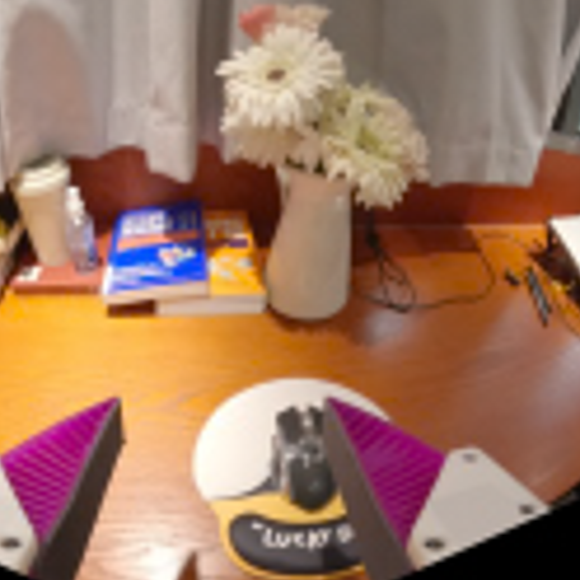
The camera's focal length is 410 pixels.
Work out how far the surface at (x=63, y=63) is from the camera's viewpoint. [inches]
19.1
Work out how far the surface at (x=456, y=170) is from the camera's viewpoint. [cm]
72.1
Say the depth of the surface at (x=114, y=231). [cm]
75.7
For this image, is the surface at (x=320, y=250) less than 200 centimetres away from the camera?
yep
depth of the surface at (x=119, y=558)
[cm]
37.6
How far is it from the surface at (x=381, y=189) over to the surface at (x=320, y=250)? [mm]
185
